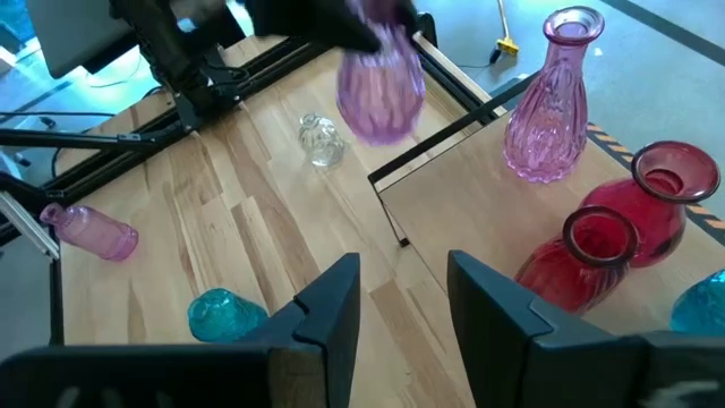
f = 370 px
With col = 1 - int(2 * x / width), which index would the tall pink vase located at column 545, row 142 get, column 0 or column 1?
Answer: column 0
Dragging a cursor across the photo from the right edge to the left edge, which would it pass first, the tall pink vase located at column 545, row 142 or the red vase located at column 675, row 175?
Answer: the red vase
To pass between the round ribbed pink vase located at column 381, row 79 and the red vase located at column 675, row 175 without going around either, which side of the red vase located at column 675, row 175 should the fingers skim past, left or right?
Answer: left
